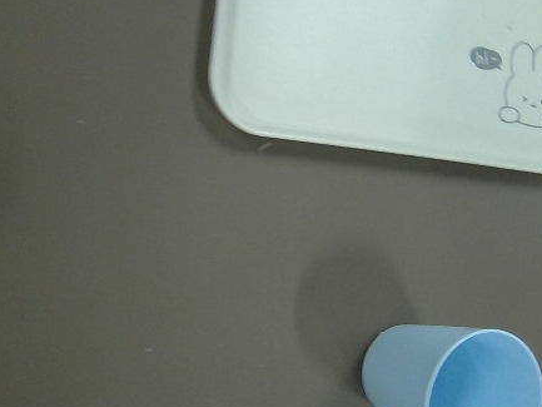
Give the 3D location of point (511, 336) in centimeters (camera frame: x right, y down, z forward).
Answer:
(12.1, 6.7, 29.2)

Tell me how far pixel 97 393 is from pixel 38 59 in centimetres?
17.4

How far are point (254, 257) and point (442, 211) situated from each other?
0.135 metres

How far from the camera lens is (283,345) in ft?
1.117

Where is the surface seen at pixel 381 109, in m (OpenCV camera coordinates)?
(0.070, -0.060, 0.371)

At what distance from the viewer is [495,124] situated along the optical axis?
0.405m

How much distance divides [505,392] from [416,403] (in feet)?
0.233

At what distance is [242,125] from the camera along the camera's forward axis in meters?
0.329

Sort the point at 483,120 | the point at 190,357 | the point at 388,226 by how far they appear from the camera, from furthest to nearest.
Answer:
1. the point at 483,120
2. the point at 388,226
3. the point at 190,357

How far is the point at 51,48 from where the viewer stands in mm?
302

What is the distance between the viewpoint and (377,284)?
0.365 metres

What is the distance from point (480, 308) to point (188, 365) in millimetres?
201

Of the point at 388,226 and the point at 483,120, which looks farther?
the point at 483,120

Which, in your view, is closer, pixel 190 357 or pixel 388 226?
pixel 190 357

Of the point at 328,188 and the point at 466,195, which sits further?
the point at 466,195

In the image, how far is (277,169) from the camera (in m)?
0.344

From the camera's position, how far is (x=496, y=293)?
399 mm

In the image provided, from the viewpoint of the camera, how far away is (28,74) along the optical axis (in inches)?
11.70

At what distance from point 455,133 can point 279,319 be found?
0.173 meters

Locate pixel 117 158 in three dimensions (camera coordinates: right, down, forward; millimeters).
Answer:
(-82, -24, 311)

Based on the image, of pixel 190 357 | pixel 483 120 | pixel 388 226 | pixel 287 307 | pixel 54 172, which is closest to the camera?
pixel 54 172

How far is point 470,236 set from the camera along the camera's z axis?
393 mm

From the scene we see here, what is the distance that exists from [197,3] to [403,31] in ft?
0.454
